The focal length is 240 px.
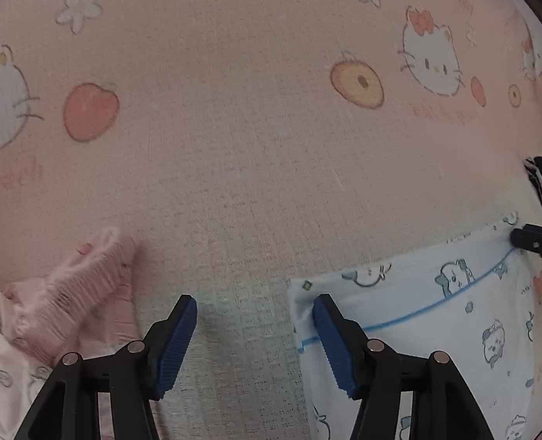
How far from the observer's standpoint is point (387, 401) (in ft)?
0.151

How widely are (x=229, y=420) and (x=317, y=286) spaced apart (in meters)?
0.092

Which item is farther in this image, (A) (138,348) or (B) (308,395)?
(B) (308,395)

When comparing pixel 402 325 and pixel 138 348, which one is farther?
pixel 402 325

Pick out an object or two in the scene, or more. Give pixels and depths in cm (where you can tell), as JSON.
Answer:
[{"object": "pink cat-print sheet", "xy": [239, 116]}, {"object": "white cartoon-print garment", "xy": [433, 322], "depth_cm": 12.0}]

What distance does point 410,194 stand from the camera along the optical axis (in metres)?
0.153

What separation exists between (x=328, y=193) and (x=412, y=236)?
0.067 metres

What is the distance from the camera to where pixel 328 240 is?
0.447ft

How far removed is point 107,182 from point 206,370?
0.139 meters

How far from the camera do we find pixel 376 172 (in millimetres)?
155

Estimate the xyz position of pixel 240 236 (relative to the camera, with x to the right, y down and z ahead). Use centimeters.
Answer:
(-1.7, 0.9, 13.3)

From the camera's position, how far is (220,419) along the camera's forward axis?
0.093 meters

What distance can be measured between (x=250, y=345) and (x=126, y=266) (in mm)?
84

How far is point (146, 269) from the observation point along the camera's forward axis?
12.2 centimetres

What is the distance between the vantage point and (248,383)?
104 mm

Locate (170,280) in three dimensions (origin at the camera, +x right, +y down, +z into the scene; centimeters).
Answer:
(-5.6, 3.3, 12.2)

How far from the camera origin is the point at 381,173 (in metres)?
0.155

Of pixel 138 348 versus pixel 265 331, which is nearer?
pixel 138 348
